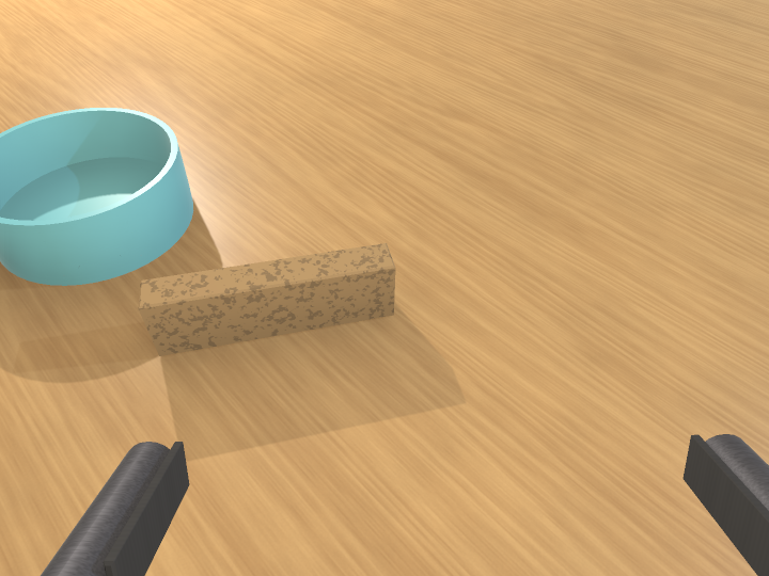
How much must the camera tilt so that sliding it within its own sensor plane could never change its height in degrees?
44 degrees
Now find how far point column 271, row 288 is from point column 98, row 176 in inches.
6.2 inches
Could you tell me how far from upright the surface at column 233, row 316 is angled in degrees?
0 degrees
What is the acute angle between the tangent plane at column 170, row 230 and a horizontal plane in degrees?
89 degrees
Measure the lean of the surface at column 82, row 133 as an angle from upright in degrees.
0 degrees
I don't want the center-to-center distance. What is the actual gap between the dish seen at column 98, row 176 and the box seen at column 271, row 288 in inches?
1.7 inches
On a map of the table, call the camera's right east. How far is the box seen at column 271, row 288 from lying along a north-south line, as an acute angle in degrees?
75 degrees
